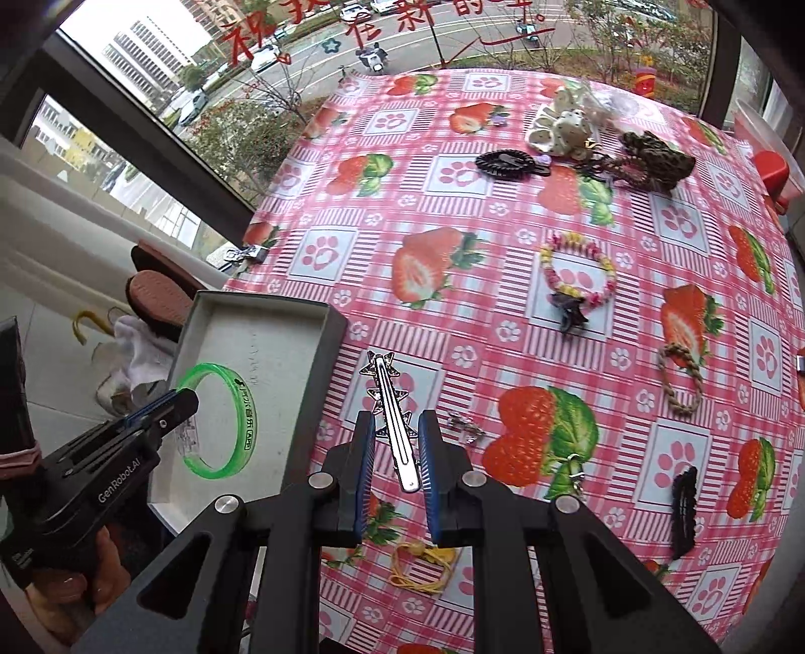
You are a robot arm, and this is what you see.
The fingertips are 11.1 centimeters off the table.
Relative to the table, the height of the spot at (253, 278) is 0.0 centimeters.
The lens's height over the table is 23.8 centimeters.
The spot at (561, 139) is 2.2 centimeters above the table.
